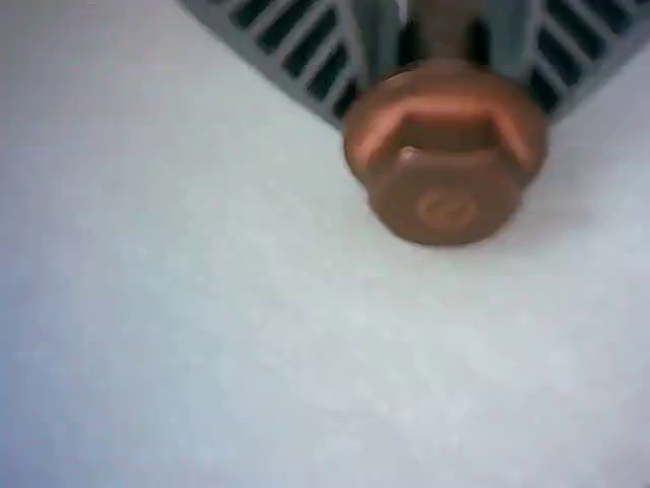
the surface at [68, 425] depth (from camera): 15.7 centimetres
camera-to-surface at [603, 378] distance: 18.8 centimetres
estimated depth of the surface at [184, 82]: 11.9 centimetres
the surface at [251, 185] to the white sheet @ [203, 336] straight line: 5.5 centimetres
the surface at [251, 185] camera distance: 13.5 centimetres
